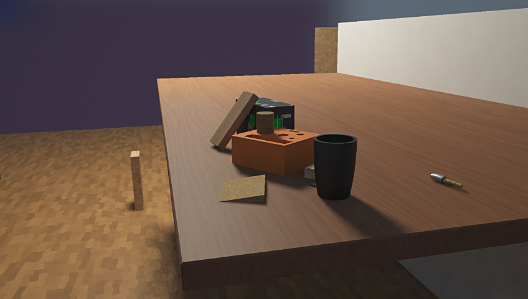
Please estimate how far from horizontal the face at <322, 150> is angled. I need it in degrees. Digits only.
89
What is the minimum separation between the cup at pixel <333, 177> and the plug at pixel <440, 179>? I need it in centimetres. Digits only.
13.2
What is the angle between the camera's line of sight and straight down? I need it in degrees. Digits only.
76
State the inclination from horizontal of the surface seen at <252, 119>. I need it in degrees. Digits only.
90
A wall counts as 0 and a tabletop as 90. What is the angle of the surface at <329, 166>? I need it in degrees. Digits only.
3
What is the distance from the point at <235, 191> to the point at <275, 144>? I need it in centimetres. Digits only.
11.0
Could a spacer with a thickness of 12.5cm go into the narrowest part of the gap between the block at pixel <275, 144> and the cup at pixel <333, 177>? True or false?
false
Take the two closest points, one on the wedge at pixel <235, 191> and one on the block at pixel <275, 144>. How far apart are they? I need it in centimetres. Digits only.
3.3
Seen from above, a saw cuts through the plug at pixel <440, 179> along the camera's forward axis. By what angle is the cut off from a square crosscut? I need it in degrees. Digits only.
64
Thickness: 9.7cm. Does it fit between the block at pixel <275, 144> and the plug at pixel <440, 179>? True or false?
true
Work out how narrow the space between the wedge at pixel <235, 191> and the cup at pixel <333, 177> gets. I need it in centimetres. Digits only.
6.7
